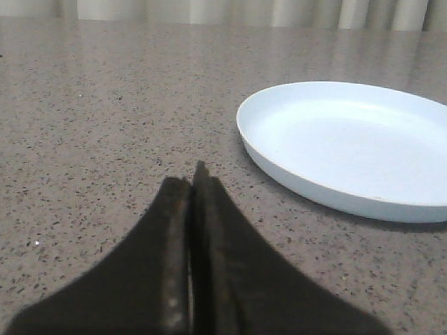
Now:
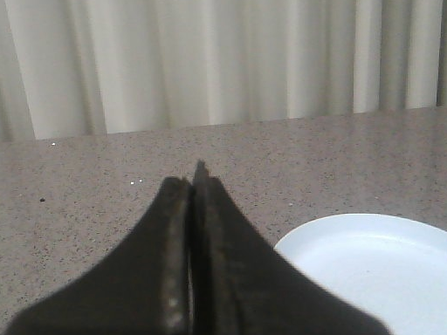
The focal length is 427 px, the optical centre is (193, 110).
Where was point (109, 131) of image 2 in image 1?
[80, 16]
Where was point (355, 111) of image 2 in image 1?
[341, 25]
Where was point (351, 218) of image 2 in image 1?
[332, 87]
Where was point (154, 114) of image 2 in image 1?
[132, 6]
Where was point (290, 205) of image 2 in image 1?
[268, 82]
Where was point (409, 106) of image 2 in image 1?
[395, 27]
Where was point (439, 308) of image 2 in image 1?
[418, 160]
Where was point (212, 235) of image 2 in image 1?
on the gripper
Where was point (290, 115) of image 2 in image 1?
[274, 23]
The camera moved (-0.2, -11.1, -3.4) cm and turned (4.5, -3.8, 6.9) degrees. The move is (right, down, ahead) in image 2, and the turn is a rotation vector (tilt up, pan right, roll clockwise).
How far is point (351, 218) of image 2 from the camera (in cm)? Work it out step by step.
Same point in image 1: (332, 87)
Lens distortion: small
Corrected for the turn = (332, 87) rotated by (-4.5, 3.8, -6.9) degrees = (362, 102)
Shift in y = 102 - 218 = -116 px
Pixels from centre = 102 - 110 = -8 px
Depth = (focal length · move down - pixels from centre · move ahead) / shift = (427 · (-11.1) - (-8) · (-3.4)) / (-116) = (-4739.7 - 27.2) / (-116) = -4766.9 / (-116) = 41.1 cm
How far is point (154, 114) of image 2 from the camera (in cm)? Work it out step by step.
Same point in image 1: (132, 6)
Lens distortion: small
Corrected for the turn = (132, 6) rotated by (-4.5, 3.8, -6.9) degrees = (152, 48)
Shift in y = 48 - 114 = -66 px
Pixels from centre = 48 - 110 = -62 px
Depth = (focal length · move down - pixels from centre · move ahead) / shift = (427 · (-11.1) - (-62) · (-3.4)) / (-66) = (-4739.7 - 210.8) / (-66) = -4950.5 / (-66) = 75.0 cm
